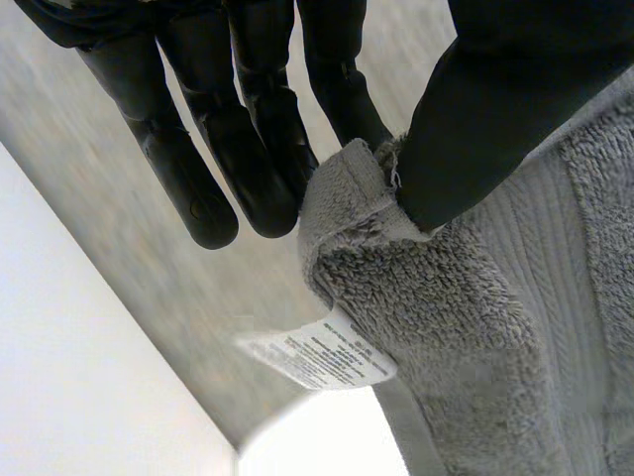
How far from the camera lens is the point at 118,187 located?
0.652 m

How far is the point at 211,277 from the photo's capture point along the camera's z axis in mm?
687

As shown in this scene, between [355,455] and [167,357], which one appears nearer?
[355,455]

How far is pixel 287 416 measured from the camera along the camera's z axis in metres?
0.669

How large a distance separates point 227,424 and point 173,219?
388 millimetres

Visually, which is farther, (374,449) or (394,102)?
(394,102)

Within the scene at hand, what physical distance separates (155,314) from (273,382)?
248mm

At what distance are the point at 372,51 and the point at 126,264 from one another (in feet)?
1.870

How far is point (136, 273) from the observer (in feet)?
2.212

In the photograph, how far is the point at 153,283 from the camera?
2.227 feet

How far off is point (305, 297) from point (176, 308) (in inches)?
9.04

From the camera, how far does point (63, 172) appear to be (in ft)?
2.114

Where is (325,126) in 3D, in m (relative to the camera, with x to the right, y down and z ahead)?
(0.013, -0.202, 0.683)

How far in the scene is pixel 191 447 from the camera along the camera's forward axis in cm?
59.2

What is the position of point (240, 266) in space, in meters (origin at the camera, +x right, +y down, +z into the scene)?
(-0.138, 0.044, 0.689)

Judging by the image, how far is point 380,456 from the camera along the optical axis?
468 millimetres

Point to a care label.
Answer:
[317,358]
